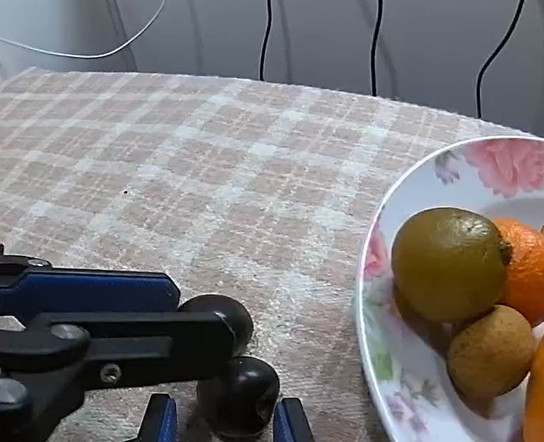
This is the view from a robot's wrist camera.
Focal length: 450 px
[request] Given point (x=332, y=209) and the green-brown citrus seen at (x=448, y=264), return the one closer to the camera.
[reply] the green-brown citrus seen at (x=448, y=264)
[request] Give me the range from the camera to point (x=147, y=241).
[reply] 18.9 centimetres
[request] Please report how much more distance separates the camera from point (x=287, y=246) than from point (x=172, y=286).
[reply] 4.0 centimetres
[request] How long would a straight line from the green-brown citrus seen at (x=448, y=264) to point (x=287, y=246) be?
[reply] 8.3 centimetres
